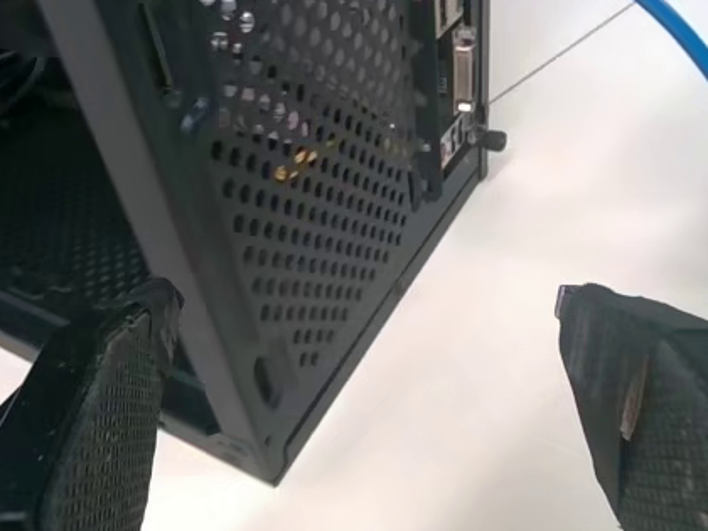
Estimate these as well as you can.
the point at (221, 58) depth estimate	5.6 inches
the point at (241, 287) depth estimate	6.8 inches
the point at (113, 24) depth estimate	4.6 inches
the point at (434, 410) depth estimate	9.5 inches
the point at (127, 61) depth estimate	4.8 inches
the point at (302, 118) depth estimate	7.0 inches
